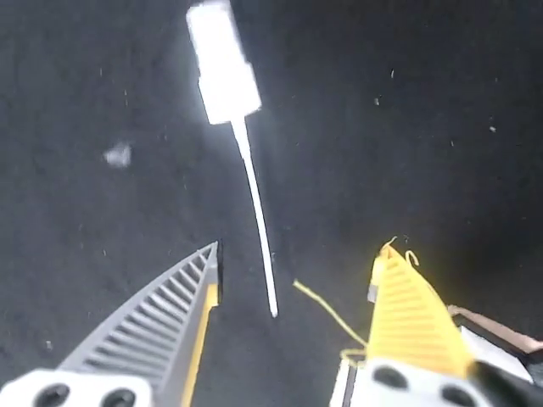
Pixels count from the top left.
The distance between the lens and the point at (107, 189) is 0.20 meters.
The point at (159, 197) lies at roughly 0.20 meters from the camera.
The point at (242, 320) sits 0.22 meters from the camera.
